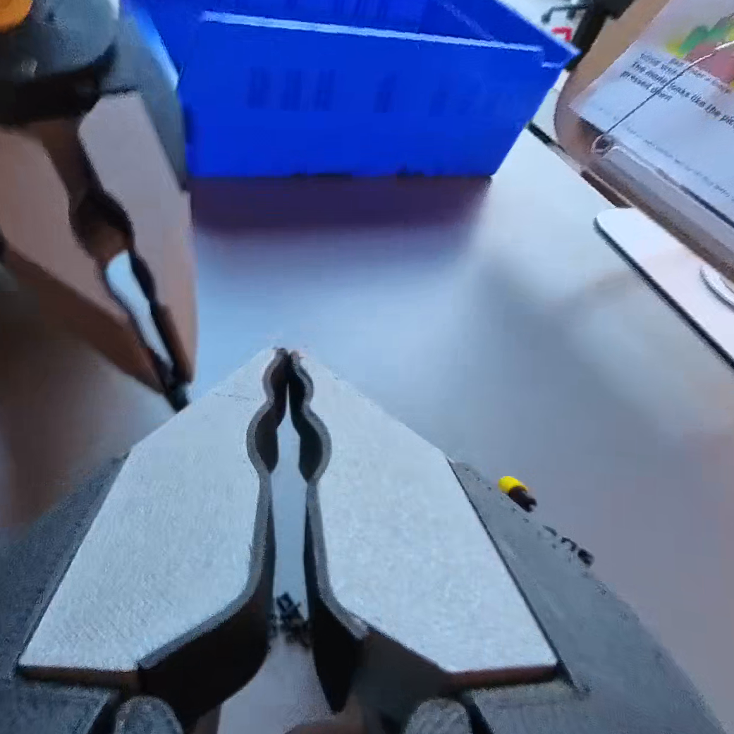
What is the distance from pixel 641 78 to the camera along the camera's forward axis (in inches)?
16.62

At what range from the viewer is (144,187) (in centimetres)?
18.5

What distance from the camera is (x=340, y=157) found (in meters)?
0.43

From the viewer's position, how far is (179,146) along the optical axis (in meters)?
0.20

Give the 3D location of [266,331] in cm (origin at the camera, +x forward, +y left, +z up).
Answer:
(31.0, 5.9, 1.9)

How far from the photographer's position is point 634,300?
1.450ft

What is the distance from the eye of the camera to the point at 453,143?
47.1 cm

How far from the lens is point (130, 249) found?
7.22 inches

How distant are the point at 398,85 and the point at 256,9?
0.667 feet

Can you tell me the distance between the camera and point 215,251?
0.35 metres

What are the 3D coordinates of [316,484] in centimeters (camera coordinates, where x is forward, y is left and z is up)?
(9.1, 0.9, -1.9)

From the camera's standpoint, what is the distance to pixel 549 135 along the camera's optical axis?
0.64 metres

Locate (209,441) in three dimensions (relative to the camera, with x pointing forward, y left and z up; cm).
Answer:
(9.7, 2.9, -1.3)
